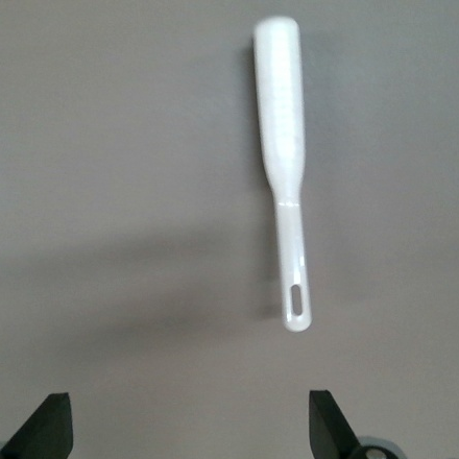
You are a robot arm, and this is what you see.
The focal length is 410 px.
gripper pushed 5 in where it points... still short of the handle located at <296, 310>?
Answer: yes
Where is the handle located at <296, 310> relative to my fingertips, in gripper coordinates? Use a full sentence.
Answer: Move the gripper 9.0 cm right, 2.4 cm down and 22.9 cm forward.
